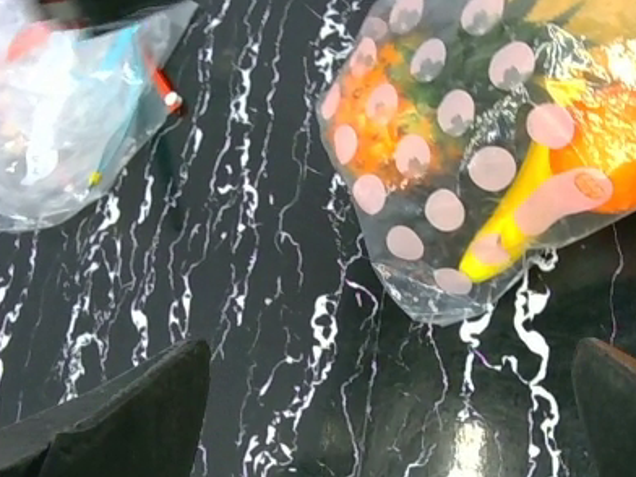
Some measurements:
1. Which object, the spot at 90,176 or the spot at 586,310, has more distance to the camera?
The spot at 90,176
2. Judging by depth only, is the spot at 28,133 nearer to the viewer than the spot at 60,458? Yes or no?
No
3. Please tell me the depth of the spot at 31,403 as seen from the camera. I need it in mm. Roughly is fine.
Approximately 690 mm
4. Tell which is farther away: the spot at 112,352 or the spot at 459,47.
The spot at 112,352
